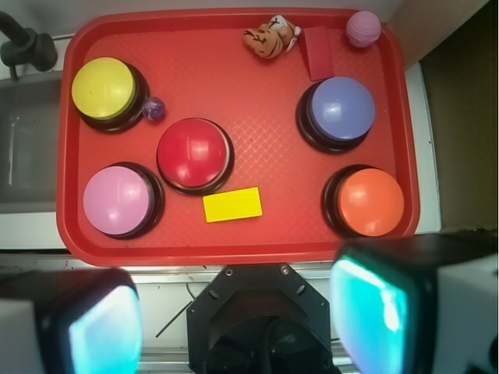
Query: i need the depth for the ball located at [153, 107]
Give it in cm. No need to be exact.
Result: 28
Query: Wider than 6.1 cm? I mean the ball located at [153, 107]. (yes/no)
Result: no
